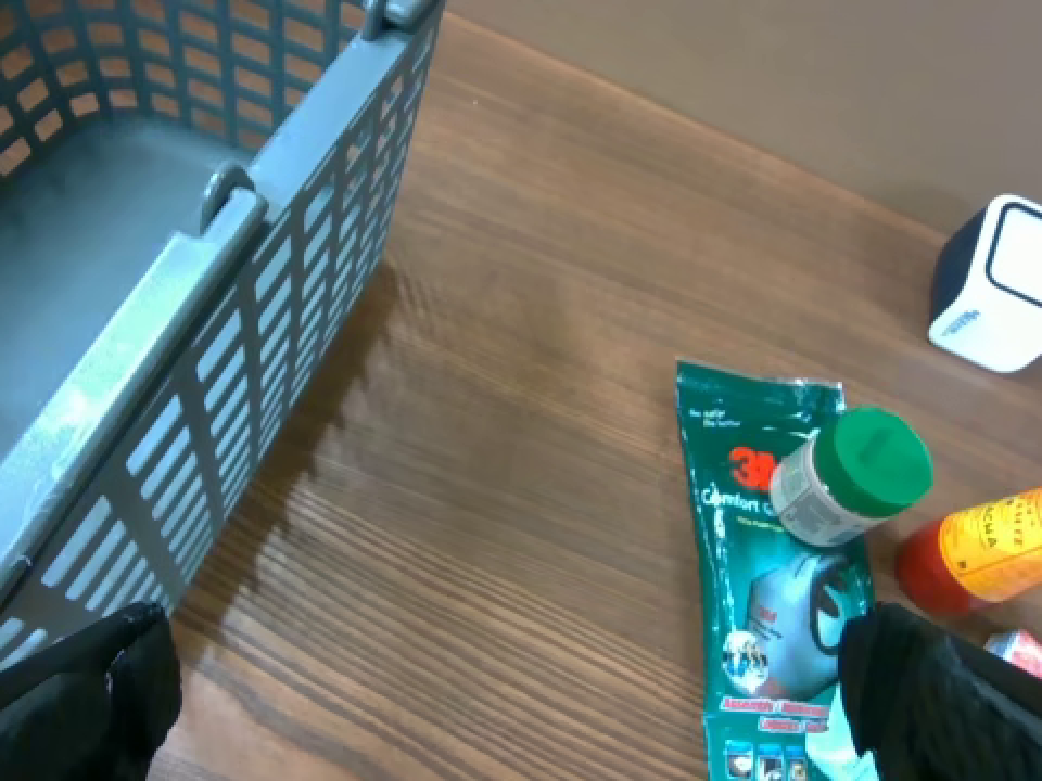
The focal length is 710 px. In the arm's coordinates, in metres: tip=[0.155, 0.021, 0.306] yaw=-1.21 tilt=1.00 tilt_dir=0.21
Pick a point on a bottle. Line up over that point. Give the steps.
Bottle: at (1021, 541)
Spot straight below the gripper: (378, 758)
Offset right in the picture: about 0.348 m
Offset up in the picture: about 0.111 m
Picture right, in the arm's axes = (cos(yaw), sin(yaw)) = (cos(-1.21), sin(-1.21)) = (0.353, -0.936)
Picture up, in the arm's axes = (-sin(yaw), cos(yaw)) = (0.936, 0.353)
Move = offset right * picture right + offset up * picture up = 0.348 * (0.353, -0.936) + 0.111 * (0.936, 0.353) = (0.227, -0.287) m
Goal = tip + move = (0.155, 0.021) + (0.227, -0.287) = (0.382, -0.266) m
Distance to move = sqrt(0.227^2 + (-0.287)^2) = 0.366 m
Lined up already (within 0.02 m)? 0.366 >= 0.02, so no
